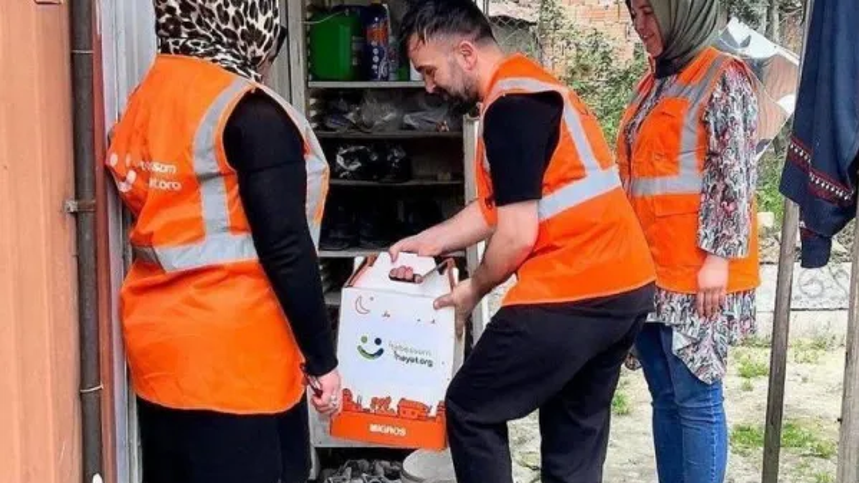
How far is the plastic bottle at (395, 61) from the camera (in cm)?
453.9
